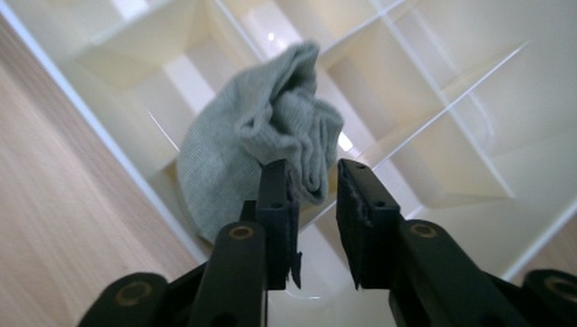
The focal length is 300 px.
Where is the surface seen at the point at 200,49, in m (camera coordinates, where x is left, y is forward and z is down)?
(0.051, 0.174, -0.067)

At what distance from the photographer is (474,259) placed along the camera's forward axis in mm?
131

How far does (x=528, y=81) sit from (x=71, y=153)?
0.26 metres

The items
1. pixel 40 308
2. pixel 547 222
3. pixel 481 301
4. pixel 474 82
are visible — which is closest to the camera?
pixel 481 301

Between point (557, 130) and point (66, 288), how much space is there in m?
0.28

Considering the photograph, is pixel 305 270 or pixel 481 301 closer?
pixel 481 301

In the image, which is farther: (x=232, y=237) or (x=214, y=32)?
(x=214, y=32)

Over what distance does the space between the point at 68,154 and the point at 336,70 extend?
162 mm

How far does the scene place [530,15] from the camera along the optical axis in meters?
0.15

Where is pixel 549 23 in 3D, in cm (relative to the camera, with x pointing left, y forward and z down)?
(-13.0, 14.6, -6.9)

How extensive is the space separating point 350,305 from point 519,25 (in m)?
0.18

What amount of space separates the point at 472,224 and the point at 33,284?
232 millimetres

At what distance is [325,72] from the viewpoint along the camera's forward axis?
18.4cm

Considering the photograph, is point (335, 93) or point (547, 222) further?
point (335, 93)

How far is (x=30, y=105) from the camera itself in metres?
0.16

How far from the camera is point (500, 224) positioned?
5.50 inches

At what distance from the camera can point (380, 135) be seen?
187 millimetres

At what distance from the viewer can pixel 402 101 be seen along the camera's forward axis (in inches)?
6.78

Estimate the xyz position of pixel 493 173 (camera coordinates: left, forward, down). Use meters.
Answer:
(-0.105, 0.150, 0.005)

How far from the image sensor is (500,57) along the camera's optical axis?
168 millimetres

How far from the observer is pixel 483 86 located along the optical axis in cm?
18.9

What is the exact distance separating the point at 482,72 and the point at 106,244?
240 millimetres

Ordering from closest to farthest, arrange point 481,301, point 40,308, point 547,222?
point 481,301
point 547,222
point 40,308
